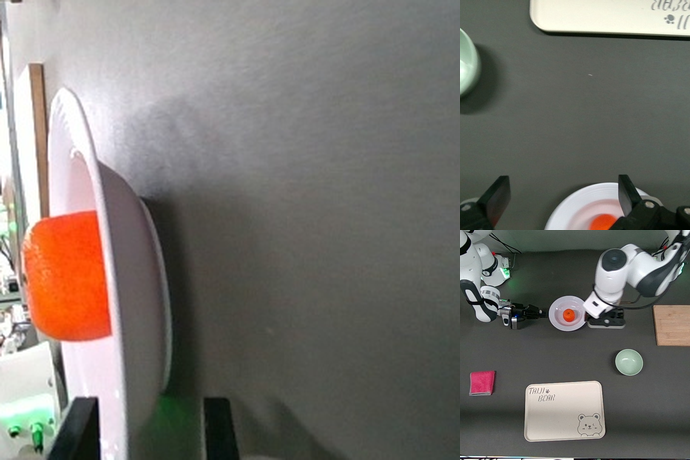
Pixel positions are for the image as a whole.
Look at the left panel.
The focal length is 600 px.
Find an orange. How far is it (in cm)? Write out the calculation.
Location: (69, 278)
Edge pixels: (57, 216), (74, 341)
Size in pixels = √((74 - 57)² + (341 - 216)²) = 126 px
Real size ≈ 6.1 cm
Depth = focal length · real size / size in pixels = 600 · 6.1 / 126 = 29.0 cm
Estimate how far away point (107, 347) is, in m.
0.34
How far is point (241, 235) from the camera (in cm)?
18.3
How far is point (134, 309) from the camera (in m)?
0.23
